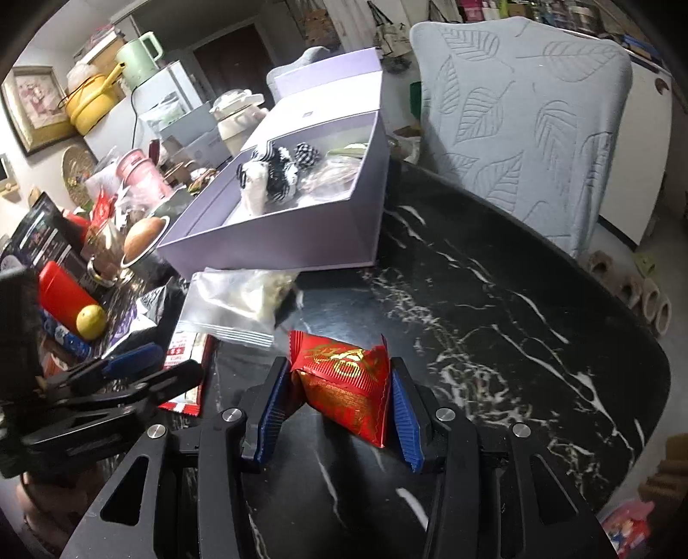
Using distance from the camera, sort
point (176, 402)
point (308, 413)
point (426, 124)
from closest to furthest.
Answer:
point (308, 413) < point (176, 402) < point (426, 124)

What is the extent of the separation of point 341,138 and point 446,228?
0.217 metres

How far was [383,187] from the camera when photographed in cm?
24.9

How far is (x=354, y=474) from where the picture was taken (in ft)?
0.365

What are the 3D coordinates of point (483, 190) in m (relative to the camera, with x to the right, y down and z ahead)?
(0.258, -0.184, 0.397)

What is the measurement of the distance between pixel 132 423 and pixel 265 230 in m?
0.154

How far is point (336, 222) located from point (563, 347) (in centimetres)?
16.3

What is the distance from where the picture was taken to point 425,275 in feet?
0.569

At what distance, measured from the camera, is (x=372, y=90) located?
1.041 ft

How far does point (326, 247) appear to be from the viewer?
189 millimetres

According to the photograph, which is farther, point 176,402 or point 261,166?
point 261,166

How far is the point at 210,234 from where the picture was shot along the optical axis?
0.201m

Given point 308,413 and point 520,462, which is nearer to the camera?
point 520,462

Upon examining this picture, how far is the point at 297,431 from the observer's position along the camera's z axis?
0.135 m

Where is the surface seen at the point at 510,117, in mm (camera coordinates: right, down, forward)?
(281, -289, 293)

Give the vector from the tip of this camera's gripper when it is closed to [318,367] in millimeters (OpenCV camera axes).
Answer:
(-10, -6, -24)

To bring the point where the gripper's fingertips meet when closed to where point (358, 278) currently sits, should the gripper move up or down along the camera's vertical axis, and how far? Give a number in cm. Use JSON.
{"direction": "up", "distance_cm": 4.7}

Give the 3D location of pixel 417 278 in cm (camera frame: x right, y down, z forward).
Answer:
(5.3, -1.0, 17.4)

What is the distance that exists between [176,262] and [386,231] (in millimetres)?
218

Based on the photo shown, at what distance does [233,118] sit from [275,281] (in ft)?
1.338

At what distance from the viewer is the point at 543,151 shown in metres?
0.270

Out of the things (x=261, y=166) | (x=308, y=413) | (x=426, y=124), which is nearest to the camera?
(x=308, y=413)

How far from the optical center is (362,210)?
0.175 meters

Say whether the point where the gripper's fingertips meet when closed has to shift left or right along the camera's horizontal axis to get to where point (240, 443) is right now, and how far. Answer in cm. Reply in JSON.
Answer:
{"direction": "left", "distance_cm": 3.2}

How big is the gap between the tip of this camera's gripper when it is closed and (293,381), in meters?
0.028

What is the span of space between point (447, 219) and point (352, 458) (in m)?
0.186

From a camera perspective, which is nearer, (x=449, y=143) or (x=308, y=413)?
(x=308, y=413)
